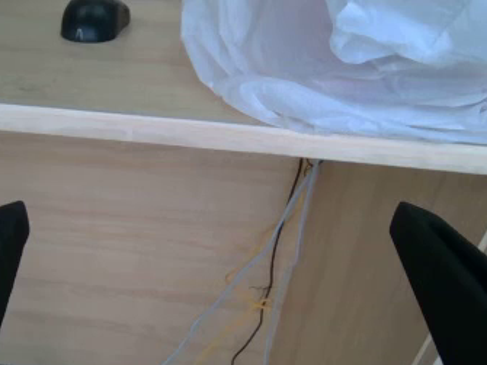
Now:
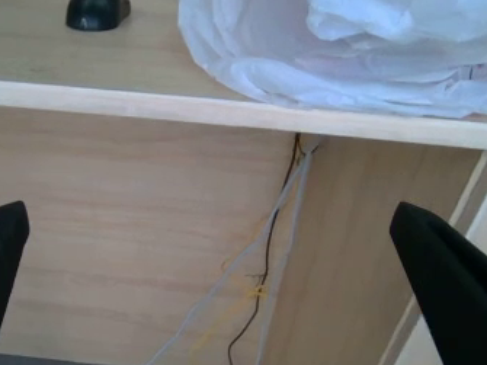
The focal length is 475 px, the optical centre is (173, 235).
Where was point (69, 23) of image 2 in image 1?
[64, 34]
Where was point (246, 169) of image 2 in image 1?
[251, 179]
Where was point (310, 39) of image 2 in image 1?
[331, 61]
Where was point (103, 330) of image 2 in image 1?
[104, 342]
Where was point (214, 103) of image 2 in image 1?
[222, 129]
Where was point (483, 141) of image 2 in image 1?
out of view
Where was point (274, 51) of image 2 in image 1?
[288, 70]
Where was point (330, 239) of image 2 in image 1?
[340, 255]
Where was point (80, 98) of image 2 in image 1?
[73, 122]
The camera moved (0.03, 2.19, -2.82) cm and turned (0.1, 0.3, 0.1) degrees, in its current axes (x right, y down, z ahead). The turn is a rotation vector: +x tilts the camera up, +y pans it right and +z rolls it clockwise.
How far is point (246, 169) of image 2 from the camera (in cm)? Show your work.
Same point in image 1: (251, 179)
Lens distortion: small
Without the rotation = (251, 179) rotated by (-0.1, -0.3, -0.1) degrees = (248, 180)
Parallax in y = 180 - 169 = 11 px
Pixels from centre = 180 - 235 = -55 px
Depth = (focal length × move down - pixels from centre × move ahead) / parallax = (475 × 2.19 - (-55) × (-2.82)) / 11 = (1040.25 - 155.1) / 11 = 885.15 / 11 = 80.5 cm
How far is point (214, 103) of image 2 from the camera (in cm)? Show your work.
Same point in image 1: (222, 129)
Lens distortion: small
Without the rotation = (222, 129) rotated by (-0.1, -0.3, -0.1) degrees = (219, 130)
Parallax in y = 130 - 103 = 27 px
Pixels from centre = 130 - 235 = -105 px
Depth = (focal length × move down - pixels from centre × move ahead) / parallax = (475 × 2.19 - (-105) × (-2.82)) / 27 = (1040.25 - 296.1) / 27 = 744.15 / 27 = 27.6 cm
